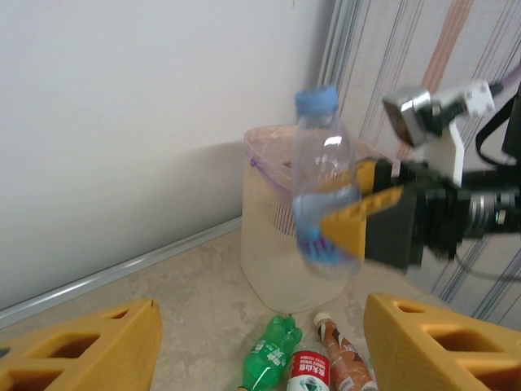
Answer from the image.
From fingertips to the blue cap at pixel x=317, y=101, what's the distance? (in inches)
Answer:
7.4 in
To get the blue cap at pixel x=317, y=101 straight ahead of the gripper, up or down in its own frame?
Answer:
up
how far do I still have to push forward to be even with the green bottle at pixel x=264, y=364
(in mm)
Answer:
241 mm
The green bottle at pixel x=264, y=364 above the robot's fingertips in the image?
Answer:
no
